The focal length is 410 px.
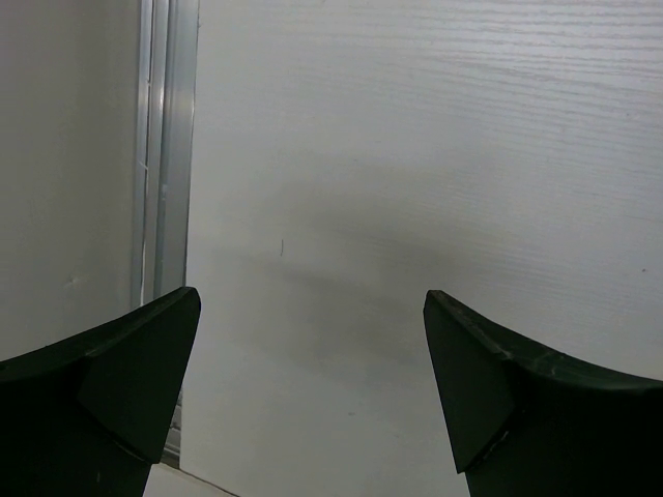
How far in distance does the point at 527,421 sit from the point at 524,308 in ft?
0.672

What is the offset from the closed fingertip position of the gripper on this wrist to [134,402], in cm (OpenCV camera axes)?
(-4.3, 2.1, -4.7)

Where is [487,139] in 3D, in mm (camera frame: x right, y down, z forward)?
(96, -67, 238)

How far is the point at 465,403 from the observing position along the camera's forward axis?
10.5 cm

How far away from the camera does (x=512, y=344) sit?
92mm

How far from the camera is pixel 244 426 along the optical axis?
354 mm

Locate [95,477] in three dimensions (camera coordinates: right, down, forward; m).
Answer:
(-0.049, 0.049, 0.087)

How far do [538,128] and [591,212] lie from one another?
2.25 inches

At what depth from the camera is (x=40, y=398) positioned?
0.070 m

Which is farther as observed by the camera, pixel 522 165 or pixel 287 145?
pixel 287 145

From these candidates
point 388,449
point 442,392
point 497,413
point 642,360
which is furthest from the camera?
point 388,449

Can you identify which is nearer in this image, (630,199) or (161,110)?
(630,199)

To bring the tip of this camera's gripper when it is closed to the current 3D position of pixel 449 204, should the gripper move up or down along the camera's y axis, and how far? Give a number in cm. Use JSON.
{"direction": "up", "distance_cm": 4.7}

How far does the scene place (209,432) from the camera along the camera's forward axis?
0.369 m

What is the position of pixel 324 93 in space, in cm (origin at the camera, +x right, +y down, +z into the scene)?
(0.1, -10.2, 26.1)

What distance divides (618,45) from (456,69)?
3.15 inches

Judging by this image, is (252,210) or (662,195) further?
(252,210)

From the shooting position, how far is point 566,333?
25.3 cm

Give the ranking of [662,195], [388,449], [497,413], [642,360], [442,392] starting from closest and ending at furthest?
[497,413]
[442,392]
[662,195]
[642,360]
[388,449]

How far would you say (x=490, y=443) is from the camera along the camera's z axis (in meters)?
0.089

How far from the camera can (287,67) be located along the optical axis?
0.264m

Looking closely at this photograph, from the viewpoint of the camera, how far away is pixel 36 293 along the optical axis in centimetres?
31.6

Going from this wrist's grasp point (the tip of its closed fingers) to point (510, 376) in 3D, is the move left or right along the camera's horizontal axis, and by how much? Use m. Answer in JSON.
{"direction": "right", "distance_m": 0.042}

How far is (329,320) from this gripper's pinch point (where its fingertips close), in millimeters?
156

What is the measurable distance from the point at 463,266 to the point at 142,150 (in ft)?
0.907

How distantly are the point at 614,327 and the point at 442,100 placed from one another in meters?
0.172

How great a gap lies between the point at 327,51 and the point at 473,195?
0.128 meters
